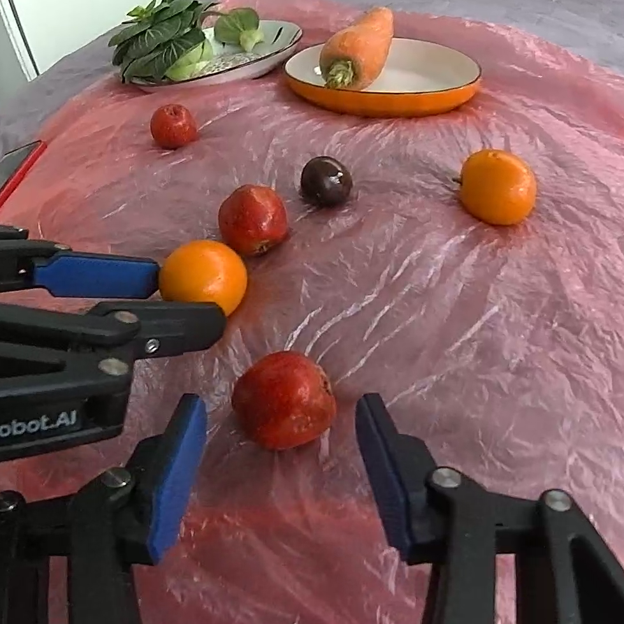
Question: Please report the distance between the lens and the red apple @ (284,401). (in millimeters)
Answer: Roughly 124 mm.

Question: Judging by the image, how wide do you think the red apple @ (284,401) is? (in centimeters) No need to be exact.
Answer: Something like 3 cm.

